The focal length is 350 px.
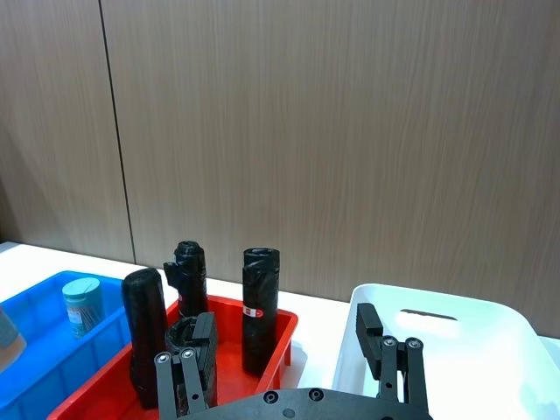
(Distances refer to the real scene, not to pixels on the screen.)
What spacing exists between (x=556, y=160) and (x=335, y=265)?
13.80 inches

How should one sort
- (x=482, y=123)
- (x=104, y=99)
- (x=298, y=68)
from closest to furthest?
(x=482, y=123), (x=298, y=68), (x=104, y=99)

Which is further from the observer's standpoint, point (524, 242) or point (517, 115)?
point (524, 242)

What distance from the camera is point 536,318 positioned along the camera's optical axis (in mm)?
528

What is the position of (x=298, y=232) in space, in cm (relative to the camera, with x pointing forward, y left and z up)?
(60.7, -3.6, -3.8)

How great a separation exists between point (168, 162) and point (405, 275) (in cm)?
46.7

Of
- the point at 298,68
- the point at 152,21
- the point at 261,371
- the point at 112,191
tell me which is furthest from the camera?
the point at 112,191

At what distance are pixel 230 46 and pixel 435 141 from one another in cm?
34.8

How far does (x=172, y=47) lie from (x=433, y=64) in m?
0.411

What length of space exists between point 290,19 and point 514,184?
401 mm

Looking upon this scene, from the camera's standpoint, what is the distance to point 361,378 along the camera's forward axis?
1.460 ft

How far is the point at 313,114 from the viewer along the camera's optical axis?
1.770 ft

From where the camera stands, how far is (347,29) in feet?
1.605

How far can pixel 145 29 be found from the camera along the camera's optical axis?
1.896ft

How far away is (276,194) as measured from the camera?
0.599 metres

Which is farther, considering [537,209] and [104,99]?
[104,99]

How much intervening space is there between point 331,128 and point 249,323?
0.313 metres

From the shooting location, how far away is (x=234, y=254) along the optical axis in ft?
2.166

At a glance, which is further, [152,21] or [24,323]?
[152,21]

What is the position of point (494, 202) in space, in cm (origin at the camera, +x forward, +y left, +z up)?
(49.7, -31.5, 1.2)

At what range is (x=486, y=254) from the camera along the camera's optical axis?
0.523m

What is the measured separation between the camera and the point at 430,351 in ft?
1.478

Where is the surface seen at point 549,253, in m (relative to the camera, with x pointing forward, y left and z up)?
(0.495, -0.392, -0.062)
